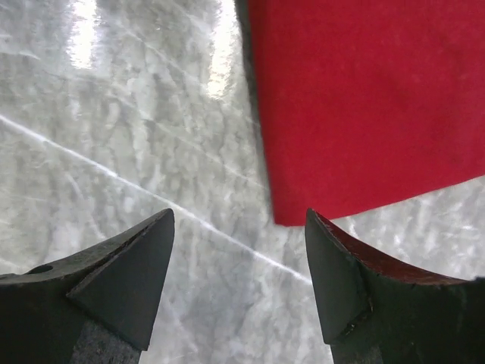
camera-to-red cloth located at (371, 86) distance ... 20.3 cm.
TCP lateral offset to the red cloth ... Right 8.9 cm.
